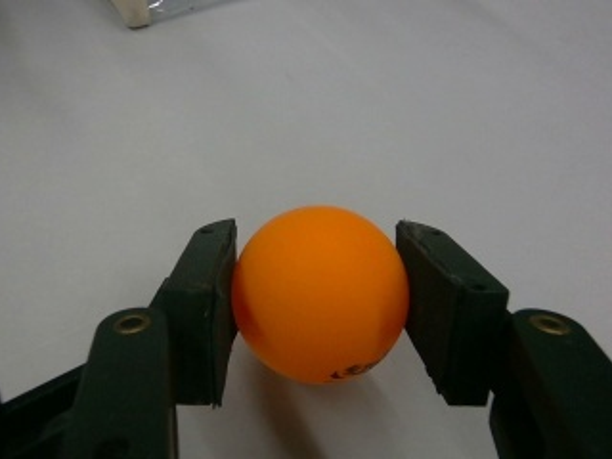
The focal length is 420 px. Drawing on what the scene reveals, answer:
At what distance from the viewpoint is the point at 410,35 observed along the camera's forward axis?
0.222m

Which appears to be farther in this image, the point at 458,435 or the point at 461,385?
the point at 458,435

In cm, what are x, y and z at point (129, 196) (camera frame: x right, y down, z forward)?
(-6.4, -1.2, 14.6)

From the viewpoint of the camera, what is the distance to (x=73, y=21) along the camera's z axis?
0.198 meters

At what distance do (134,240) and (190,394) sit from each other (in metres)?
0.080

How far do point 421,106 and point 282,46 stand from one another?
0.243 ft

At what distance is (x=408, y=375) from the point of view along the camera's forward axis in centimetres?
12.4

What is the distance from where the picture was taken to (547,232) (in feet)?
0.524

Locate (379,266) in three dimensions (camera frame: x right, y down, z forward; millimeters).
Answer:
(13, 7, 78)

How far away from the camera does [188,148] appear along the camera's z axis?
0.530 ft

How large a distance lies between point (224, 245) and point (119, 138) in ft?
0.330

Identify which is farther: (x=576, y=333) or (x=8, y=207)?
(x=8, y=207)

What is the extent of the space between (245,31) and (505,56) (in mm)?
135

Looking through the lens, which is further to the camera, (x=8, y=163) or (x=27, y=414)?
(x=8, y=163)

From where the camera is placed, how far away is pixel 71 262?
0.425ft

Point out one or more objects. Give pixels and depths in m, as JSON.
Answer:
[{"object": "orange ball", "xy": [318, 293], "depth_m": 0.072}]

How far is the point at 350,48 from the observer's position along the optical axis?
210 millimetres

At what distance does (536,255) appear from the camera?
0.153m
